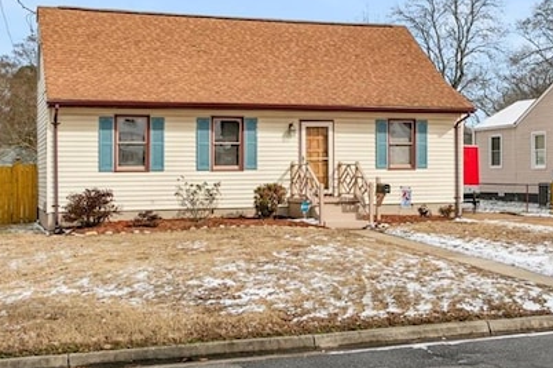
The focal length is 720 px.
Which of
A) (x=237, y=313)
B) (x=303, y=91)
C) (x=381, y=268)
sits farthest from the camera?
(x=303, y=91)

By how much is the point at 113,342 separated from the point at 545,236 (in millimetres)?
11378

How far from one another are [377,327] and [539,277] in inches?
159

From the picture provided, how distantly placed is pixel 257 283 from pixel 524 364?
4062 millimetres

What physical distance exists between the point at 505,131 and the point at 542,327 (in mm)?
25777

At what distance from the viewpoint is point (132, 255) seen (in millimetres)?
12506

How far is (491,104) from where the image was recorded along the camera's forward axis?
53611 mm

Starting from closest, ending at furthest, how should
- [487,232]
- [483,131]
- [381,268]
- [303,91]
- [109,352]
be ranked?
[109,352]
[381,268]
[487,232]
[303,91]
[483,131]

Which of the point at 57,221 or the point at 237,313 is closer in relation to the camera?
the point at 237,313

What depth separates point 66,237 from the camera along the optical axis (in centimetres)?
1593

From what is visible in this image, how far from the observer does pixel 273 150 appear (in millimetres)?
19452

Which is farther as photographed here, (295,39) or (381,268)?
(295,39)

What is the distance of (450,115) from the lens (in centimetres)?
2078

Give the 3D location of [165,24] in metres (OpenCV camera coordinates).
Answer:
(-3.36, -4.84, 21.73)

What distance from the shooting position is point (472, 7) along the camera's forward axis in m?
48.0

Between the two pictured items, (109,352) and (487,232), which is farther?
(487,232)

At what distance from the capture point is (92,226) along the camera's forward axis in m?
17.4

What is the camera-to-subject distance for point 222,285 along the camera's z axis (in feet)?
31.5

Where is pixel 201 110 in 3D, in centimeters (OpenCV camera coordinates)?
(-195, -190, 1874)

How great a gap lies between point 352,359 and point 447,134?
1502cm

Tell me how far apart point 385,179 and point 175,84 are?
6.40m

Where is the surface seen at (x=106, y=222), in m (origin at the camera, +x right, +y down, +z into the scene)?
(-4.16, 0.94, 17.82)

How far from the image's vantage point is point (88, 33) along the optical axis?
20253mm
